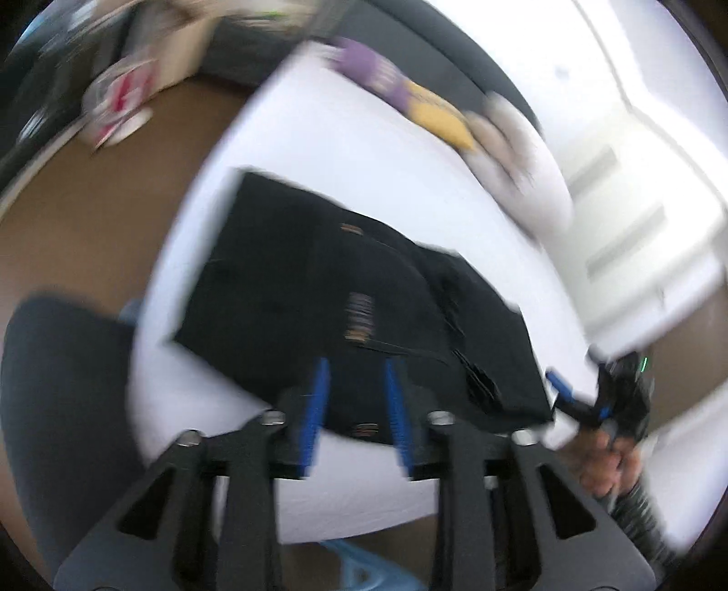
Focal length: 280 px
**Can you tell if the point at 413,343 is closer to the camera than the point at 263,143?
1. Yes
2. No**
1. Yes

**Which one's further back, the point at 569,408 or the point at 513,315?
1. the point at 513,315
2. the point at 569,408**
1. the point at 513,315

**Can you tell how far the point at 312,523 is from the camera?
1. 0.167 m
2. 0.323 m**
1. 0.167 m

**Camera distance of the point at 446,366?
1. 0.640 m
2. 0.425 m
3. 0.282 m
4. 0.188 m**
3. 0.282 m

**Checking: how far is the point at 529,163 from my camera right now?
1. 11.133 m
2. 5.159 m
3. 2.391 m
4. 1.108 m**
4. 1.108 m

